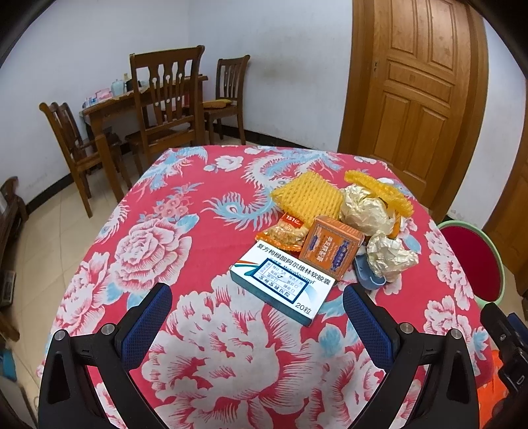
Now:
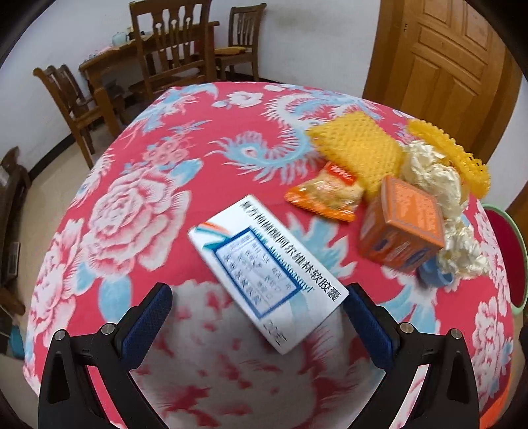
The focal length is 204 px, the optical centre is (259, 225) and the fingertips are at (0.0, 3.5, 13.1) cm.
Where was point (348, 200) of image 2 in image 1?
[297, 238]
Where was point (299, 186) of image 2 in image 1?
[264, 231]
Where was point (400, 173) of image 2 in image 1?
[339, 210]
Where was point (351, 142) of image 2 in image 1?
[301, 197]
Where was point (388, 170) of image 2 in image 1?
[329, 214]
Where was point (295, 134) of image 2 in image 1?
[265, 193]
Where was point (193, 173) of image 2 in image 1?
[193, 224]
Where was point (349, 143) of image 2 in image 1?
[300, 198]
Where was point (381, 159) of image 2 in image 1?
[323, 207]
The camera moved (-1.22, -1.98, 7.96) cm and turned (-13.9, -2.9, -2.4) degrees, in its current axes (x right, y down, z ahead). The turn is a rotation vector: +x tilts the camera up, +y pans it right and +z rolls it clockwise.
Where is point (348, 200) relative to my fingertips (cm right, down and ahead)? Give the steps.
In image 1: (297, 238)
Lens distortion: too large to triangulate
Depth by eye ≈ 14.3 cm
Right of the camera ≈ 6.8 cm
Down from the camera ≈ -1.9 cm
Offset = (right, down, depth) - fingertips = (6.8, -1.9, 14.3) - (0.0, 3.5, 13.1) = (6.8, -5.4, 1.2) cm
Would the fingertips close on that exact spot? no
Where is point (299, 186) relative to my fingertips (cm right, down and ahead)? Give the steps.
In image 1: (264, 231)
Lens distortion: small
With the camera's turn undone = (264, 231) rotated by (13.9, 2.9, 2.4) degrees = (275, 181)
Shift in x = 275 - 299 = -24 px
Pixels from centre = 275 - 259 = 16 px
Depth = (focal length × move right - pixels from centre × move ahead) / shift = (204 × (-1.22) - 16 × 7.96) / (-24) = (-248.88 - 127.36) / (-24) = -376.24 / (-24) = 15.7 cm
Right of the camera ≈ 3.2 cm
Down from the camera ≈ -3.1 cm
Offset = (right, down, depth) - fingertips = (3.2, -3.1, 15.7) - (0.0, 3.5, 13.1) = (3.2, -6.6, 2.6) cm
Would the fingertips close on that exact spot? no
